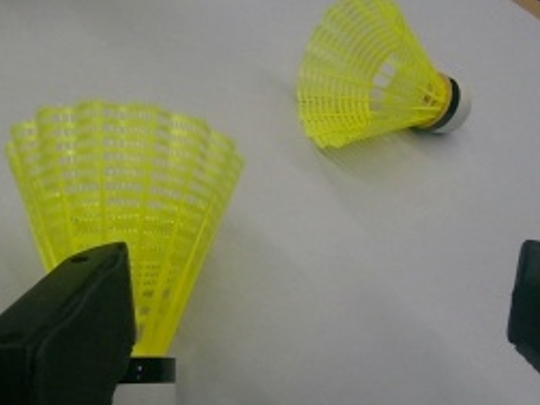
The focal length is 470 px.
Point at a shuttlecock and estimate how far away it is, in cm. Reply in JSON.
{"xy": [376, 91], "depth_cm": 22.7}
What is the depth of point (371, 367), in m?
0.15
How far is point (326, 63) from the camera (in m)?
0.22
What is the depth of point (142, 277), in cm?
11.0
